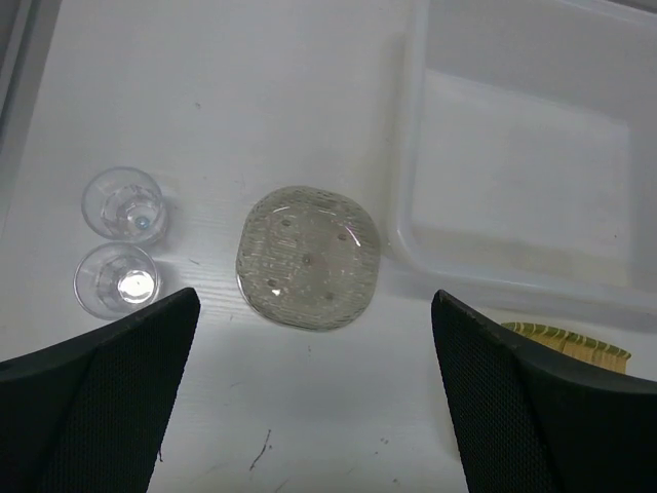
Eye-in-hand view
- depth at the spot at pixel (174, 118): 0.423 m
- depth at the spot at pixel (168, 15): 0.442 m
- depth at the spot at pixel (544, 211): 0.497 m
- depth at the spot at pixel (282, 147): 0.441 m
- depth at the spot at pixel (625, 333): 0.492 m
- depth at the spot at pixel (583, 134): 0.531 m
